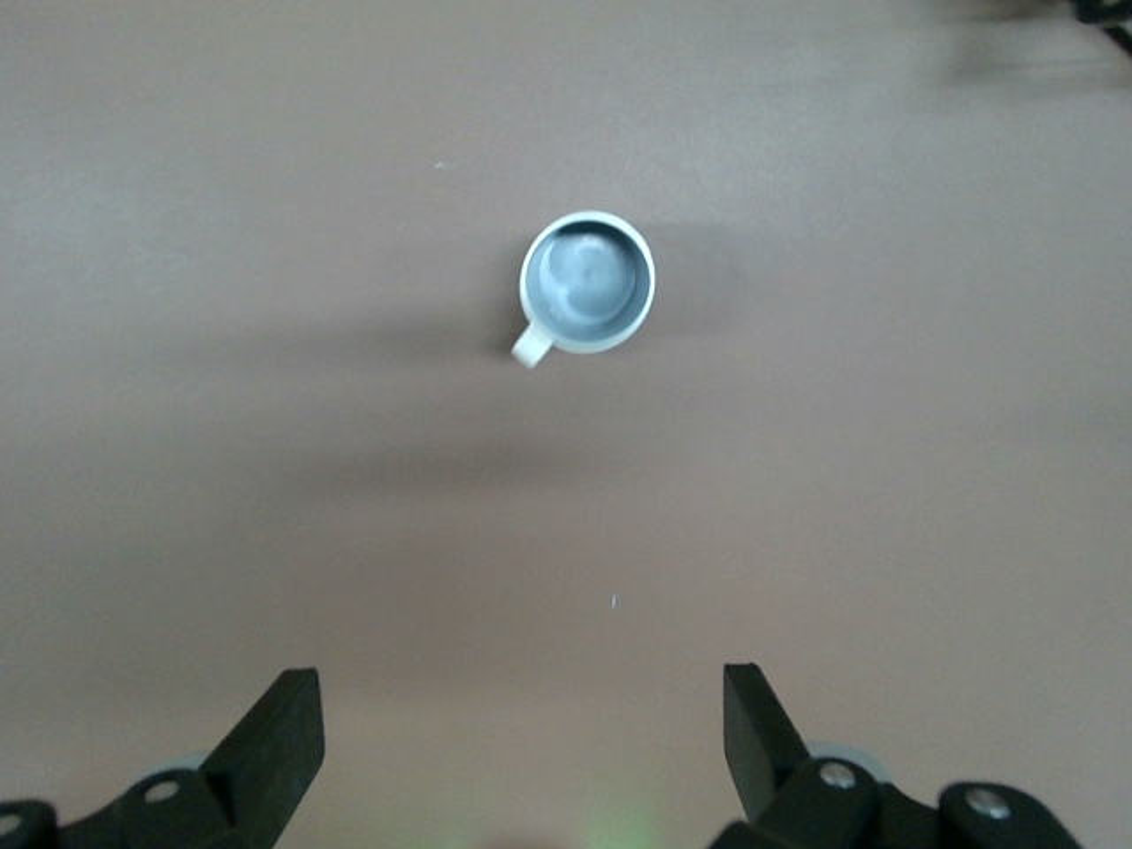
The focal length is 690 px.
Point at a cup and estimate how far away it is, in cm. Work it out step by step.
Position in the image: (588, 278)
Edge pixels: (581, 352), (593, 211)
Size in the image = √((593 - 581)² + (352 - 211)²) = 142 px
True size ≈ 9.4 cm
Distance = focal length · true size / size in the image = 690 · 9.4 / 142 = 45.7 cm
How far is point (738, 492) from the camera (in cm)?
54.7
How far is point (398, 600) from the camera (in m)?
0.588
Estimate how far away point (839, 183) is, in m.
0.479
